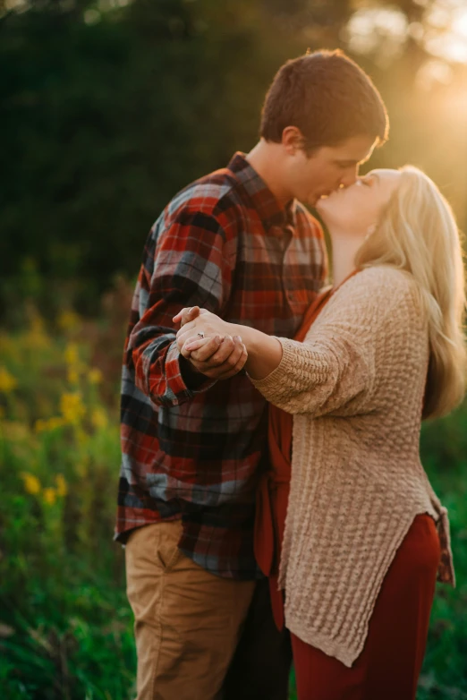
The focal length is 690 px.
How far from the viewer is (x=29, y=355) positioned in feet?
20.4

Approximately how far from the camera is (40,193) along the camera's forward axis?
35.8 feet

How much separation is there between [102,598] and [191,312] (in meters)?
1.96

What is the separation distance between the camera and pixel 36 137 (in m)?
10.8

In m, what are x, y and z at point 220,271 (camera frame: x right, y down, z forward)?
(-0.03, -0.20, 1.77)

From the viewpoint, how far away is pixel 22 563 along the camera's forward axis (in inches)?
115

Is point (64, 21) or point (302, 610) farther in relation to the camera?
point (64, 21)

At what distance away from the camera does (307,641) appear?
1722mm

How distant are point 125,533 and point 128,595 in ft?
0.61

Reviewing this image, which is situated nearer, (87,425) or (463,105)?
(87,425)

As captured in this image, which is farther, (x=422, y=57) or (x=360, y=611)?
(x=422, y=57)

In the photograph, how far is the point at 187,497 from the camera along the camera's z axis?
1.83 m

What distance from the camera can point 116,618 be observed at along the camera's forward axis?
9.00 feet

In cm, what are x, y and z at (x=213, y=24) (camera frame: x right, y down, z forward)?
(-30, -492, 1038)

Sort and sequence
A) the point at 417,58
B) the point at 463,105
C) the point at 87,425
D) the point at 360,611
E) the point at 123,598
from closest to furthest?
the point at 360,611 < the point at 123,598 < the point at 87,425 < the point at 463,105 < the point at 417,58

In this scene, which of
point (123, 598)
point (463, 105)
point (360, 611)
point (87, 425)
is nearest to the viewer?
point (360, 611)

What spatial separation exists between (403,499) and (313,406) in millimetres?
380

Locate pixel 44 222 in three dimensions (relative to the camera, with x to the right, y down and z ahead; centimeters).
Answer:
(-298, -201, 1079)

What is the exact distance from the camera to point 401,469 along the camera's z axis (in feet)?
5.70

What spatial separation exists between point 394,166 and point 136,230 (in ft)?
15.0

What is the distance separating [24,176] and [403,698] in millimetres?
10594

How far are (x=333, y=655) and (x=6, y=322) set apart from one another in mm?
7882

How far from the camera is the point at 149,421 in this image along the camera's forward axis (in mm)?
1915
